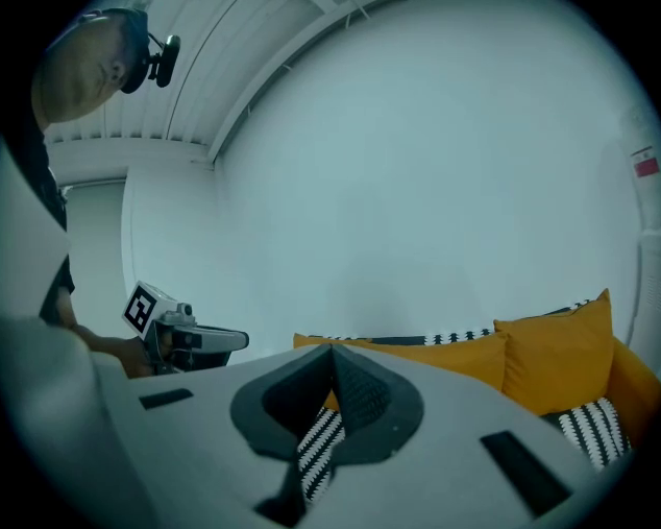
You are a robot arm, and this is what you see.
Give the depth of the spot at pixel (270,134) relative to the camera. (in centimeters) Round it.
101
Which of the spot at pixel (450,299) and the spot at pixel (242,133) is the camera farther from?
spot at pixel (242,133)
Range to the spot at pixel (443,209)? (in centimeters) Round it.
51
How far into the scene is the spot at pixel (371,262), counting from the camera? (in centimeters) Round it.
72
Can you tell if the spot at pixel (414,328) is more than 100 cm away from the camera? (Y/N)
N.
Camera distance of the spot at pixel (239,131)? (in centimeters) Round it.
129
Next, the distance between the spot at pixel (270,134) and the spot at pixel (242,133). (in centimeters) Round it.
61
